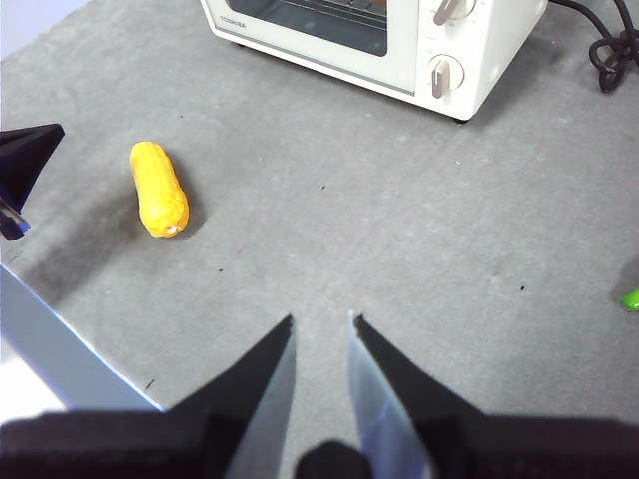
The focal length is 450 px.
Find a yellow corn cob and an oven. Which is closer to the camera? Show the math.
Yellow corn cob: pixel (158, 189), depth ~ 44.5 cm
Oven: pixel (469, 41), depth ~ 38.7 cm
Compare the depths: 38.7 < 44.5
Answer: oven
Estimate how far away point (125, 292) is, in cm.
43.0
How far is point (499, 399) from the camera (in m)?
0.34
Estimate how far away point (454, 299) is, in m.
0.39
